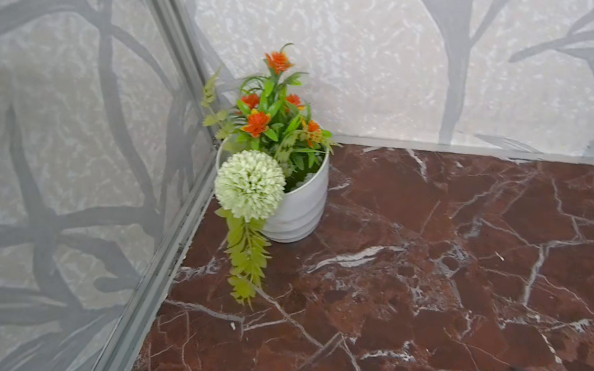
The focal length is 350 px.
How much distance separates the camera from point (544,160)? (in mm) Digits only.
476

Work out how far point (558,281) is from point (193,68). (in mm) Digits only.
543

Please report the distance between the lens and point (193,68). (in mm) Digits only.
537

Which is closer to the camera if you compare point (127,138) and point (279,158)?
point (279,158)

